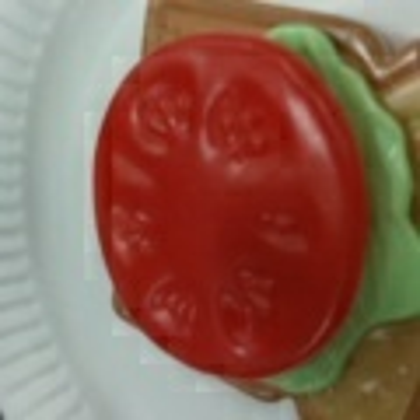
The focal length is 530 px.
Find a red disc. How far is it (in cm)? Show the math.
Pixel: (232, 211)
Endpoints: (231, 36), (231, 376)
Size in pixels = 376 - 36 = 340 px
Real size ≈ 6.5 cm
Depth = focal length · real size / size in pixels = 530 · 6.5 / 340 = 10.1 cm
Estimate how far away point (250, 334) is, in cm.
10.3
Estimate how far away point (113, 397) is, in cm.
16.4
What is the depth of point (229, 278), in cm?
10.4
